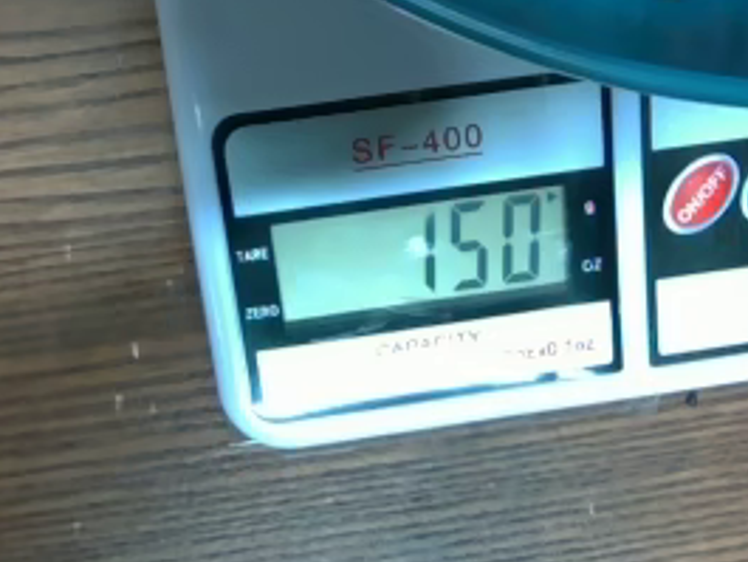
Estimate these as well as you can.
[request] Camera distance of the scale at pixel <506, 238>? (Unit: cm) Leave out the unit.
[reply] 16.3
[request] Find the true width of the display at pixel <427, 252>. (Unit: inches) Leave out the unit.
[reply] 0.7
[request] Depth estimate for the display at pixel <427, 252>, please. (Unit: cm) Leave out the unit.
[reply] 16.2
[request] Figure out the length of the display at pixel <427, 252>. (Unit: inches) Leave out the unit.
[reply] 2.0
